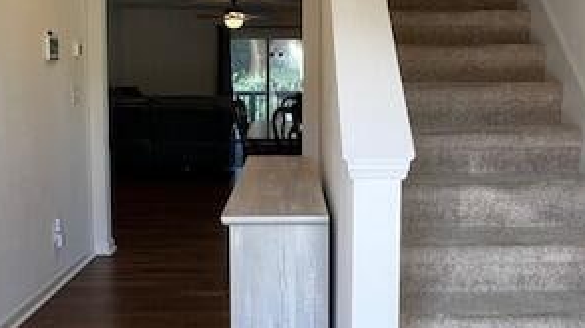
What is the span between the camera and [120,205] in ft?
23.4

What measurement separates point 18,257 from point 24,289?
0.20m

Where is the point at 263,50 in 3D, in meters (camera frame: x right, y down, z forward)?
(-0.51, -2.03, 13.40)

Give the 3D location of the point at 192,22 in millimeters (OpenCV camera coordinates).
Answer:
(-1656, -2344, 12452)

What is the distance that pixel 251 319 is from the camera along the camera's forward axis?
8.72 ft

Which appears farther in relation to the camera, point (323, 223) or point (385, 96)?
point (323, 223)

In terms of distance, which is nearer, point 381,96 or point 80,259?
point 381,96

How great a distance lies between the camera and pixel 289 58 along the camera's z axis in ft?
44.3

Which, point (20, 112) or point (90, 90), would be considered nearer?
point (20, 112)

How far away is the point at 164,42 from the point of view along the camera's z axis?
1243cm

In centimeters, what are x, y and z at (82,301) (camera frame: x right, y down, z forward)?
(-117, 76, 430)

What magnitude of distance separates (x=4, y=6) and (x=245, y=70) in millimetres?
9763

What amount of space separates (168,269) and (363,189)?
326 centimetres

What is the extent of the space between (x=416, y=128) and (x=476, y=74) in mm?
505

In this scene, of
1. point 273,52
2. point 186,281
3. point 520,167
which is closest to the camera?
point 520,167

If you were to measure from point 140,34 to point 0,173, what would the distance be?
903cm

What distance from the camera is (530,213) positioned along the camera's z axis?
2.93 metres

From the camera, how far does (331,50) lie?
256cm

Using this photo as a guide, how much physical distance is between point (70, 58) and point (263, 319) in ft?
8.98

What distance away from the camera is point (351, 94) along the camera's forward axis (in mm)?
2070

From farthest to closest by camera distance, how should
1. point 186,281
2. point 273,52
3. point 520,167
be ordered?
point 273,52
point 186,281
point 520,167

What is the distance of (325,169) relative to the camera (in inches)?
127

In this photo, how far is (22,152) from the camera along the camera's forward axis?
395 centimetres
